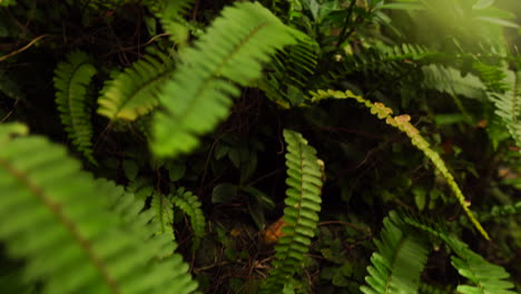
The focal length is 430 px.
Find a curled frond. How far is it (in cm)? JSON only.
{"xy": [76, 99], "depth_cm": 68.4}
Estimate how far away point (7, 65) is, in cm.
71.6
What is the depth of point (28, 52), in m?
0.750
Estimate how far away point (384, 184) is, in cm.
102.3
